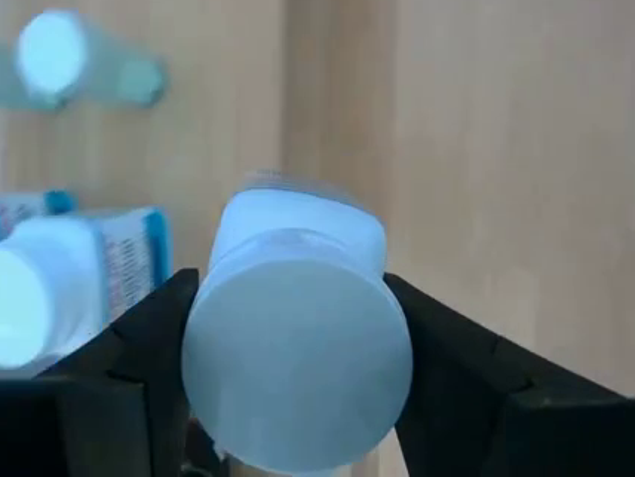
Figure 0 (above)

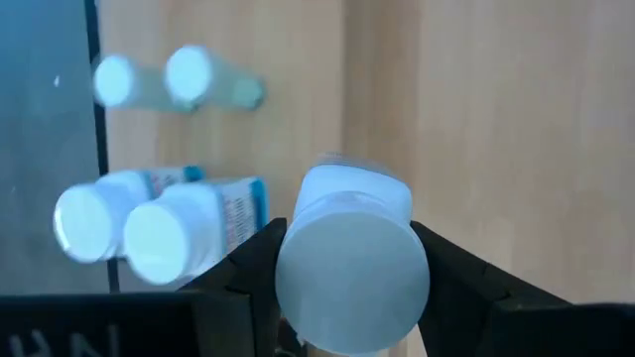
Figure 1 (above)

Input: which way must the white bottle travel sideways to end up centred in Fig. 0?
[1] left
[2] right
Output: [2]
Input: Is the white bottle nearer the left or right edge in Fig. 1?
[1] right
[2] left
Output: [2]
